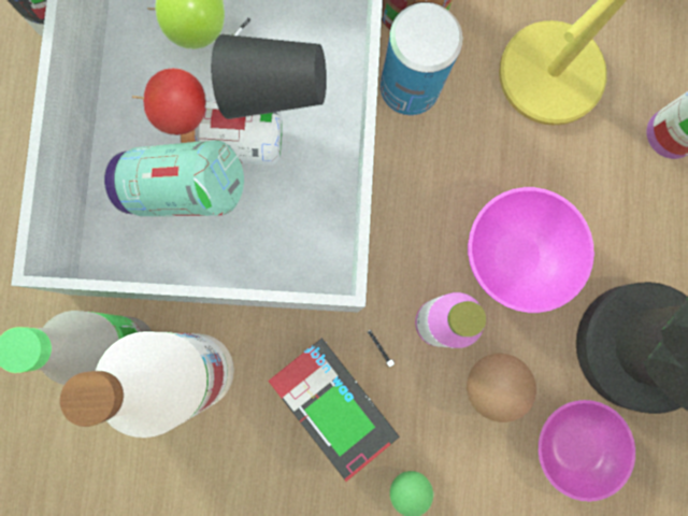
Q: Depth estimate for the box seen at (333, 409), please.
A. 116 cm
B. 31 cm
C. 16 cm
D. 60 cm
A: D.
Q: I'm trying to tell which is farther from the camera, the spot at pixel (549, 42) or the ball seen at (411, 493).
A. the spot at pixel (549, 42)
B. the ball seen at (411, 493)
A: A.
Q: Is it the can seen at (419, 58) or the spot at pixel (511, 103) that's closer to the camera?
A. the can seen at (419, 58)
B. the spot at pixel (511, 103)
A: A.
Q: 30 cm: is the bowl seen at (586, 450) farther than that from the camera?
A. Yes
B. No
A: A.
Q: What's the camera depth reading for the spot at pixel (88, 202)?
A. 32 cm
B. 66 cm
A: B.
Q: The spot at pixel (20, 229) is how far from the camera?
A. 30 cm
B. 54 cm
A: B.
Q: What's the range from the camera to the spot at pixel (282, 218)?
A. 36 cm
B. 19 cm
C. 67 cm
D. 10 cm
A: C.
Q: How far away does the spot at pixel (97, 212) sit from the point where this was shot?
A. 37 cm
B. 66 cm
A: B.
